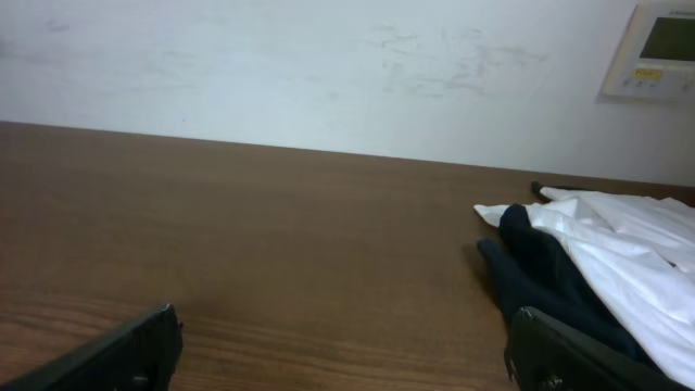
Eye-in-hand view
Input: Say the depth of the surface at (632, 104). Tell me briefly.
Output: Close to 56.0 cm.
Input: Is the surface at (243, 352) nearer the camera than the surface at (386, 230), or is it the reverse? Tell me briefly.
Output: Closer: the surface at (243, 352)
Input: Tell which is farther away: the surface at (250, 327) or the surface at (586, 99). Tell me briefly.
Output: My answer is the surface at (586, 99).
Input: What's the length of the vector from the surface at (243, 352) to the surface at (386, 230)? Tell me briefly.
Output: Approximately 21.8 cm.
